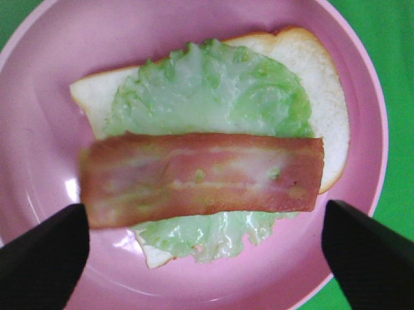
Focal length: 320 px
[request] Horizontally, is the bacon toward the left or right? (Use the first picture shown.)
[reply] Left.
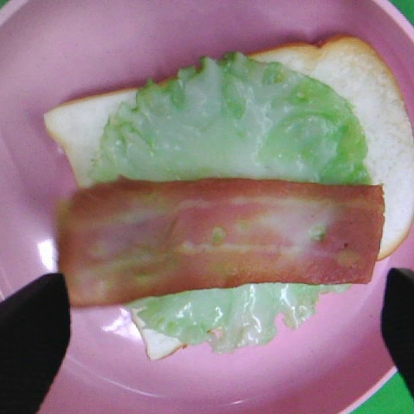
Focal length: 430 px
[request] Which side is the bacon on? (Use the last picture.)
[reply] Left.
